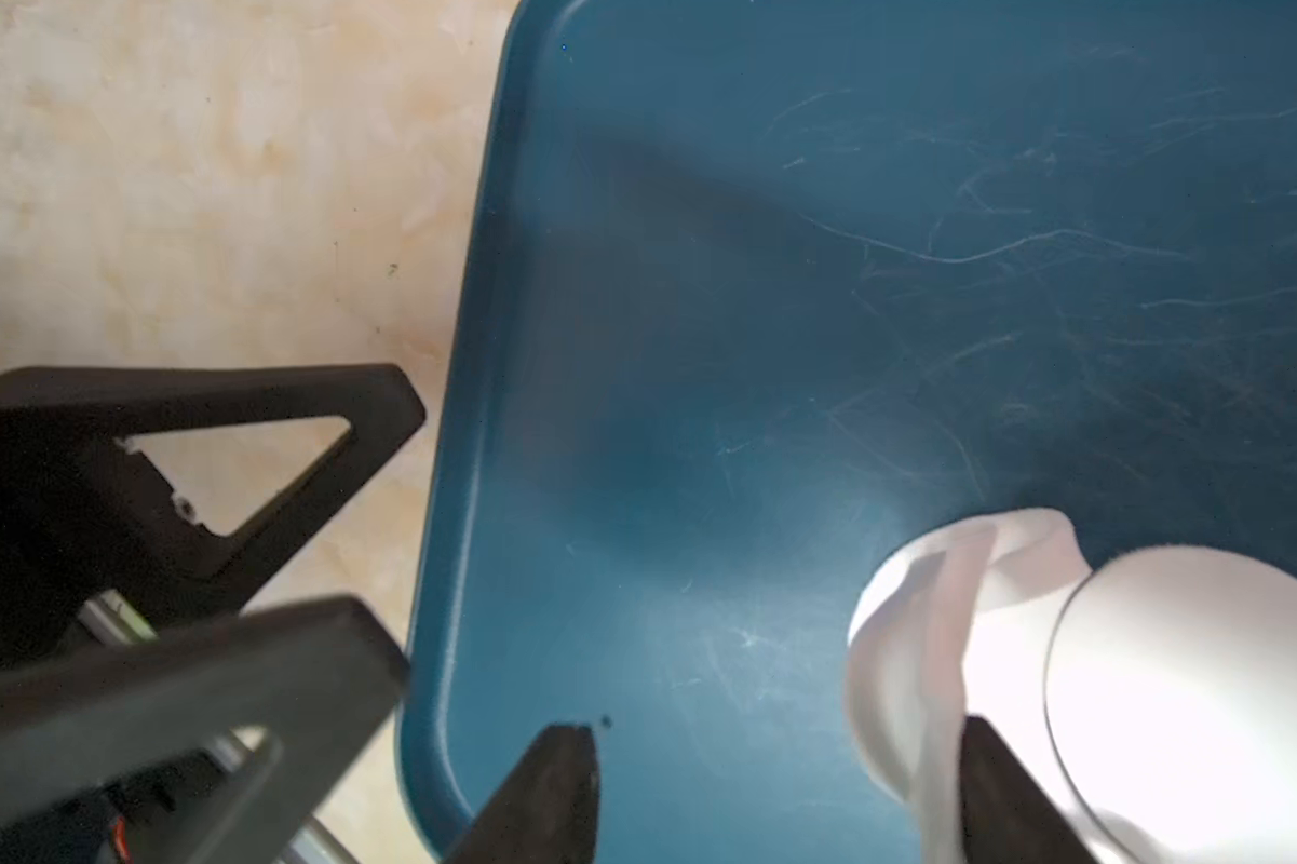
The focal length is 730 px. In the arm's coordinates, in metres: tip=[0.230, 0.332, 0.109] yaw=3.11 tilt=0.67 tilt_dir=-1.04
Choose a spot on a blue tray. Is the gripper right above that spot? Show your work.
Blue tray: pixel (1269, 233)
Where the gripper would land: (902, 617)
Error right in the image ~ 0.079 m
Error up in the image ~ 0.083 m
Image right, in the arm's axes = (cos(yaw), sin(yaw)) = (cos(3.11), sin(3.11)) = (-1.000, 0.032)
Image up, in the arm's axes = (-sin(yaw), cos(yaw)) = (-0.032, -1.000)
Move = error right * image right + error up * image up = 0.079 * (-1.000, 0.032) + 0.083 * (-0.032, -1.000) = (-0.082, -0.080) m
New position = tip + move = (0.230, 0.332) + (-0.082, -0.080) = (0.148, 0.252) m
Length of the move = sqrt((-0.082)**2 + (-0.080)**2) = 0.115 m
Lined up (within 0.02 m)? 0.115 >= 0.02, so no
